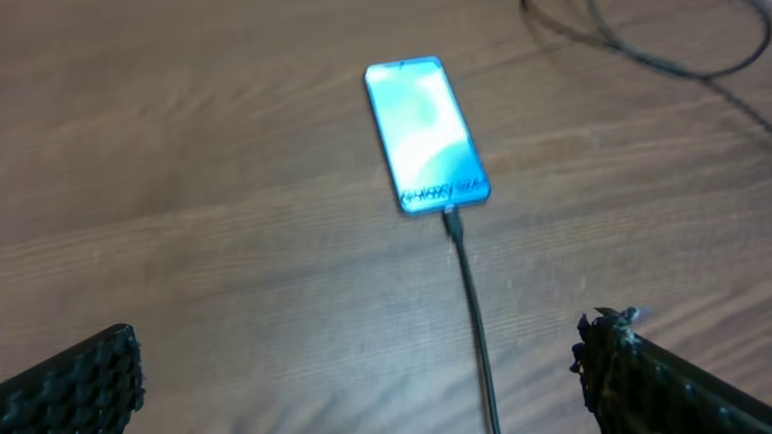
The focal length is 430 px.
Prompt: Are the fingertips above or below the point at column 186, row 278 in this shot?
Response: below

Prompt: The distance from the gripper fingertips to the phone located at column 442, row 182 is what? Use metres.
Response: 0.268 m

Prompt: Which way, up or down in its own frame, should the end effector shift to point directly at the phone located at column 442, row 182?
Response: down

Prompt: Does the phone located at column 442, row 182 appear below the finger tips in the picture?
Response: no

